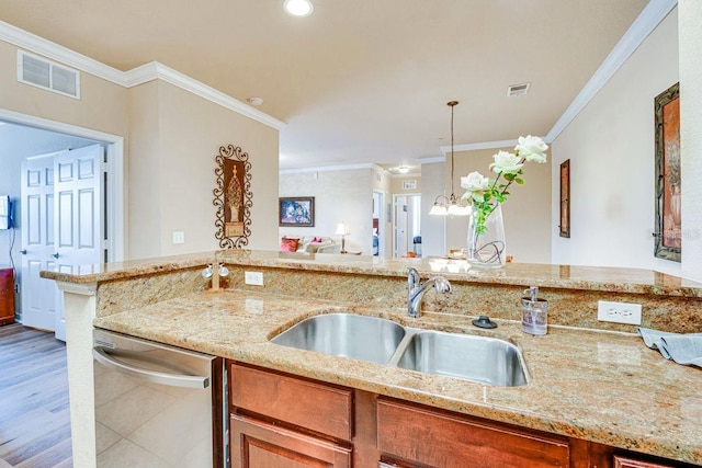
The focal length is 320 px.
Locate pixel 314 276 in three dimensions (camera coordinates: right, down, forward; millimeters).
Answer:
(-182, 212, 1604)

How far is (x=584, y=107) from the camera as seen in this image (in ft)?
11.2

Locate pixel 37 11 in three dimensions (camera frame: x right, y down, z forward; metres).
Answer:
(-1.97, -1.40, 2.03)

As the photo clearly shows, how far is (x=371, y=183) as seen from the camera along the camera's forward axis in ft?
24.7

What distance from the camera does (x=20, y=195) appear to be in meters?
4.07

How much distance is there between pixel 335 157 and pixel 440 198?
2300mm

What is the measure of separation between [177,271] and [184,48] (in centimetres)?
187

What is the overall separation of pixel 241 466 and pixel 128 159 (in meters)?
2.97

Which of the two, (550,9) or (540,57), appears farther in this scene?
(540,57)

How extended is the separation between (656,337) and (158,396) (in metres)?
1.64

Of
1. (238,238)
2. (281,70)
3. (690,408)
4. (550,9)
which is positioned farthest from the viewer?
(238,238)

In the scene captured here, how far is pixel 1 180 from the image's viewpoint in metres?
4.31

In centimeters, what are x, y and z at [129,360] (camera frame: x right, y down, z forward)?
(-80, 46, 117)

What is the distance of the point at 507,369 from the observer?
3.63 feet

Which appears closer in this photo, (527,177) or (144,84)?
(144,84)

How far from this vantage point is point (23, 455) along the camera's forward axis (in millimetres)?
1815

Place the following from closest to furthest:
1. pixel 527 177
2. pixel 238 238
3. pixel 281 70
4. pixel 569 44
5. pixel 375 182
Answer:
pixel 569 44
pixel 281 70
pixel 238 238
pixel 527 177
pixel 375 182

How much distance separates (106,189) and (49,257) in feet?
4.94

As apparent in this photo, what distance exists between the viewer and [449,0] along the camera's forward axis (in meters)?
1.92

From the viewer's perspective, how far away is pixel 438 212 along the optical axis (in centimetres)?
407

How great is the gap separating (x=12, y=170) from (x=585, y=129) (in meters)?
6.89

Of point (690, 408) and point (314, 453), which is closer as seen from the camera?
point (690, 408)

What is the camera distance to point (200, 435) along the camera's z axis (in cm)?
105
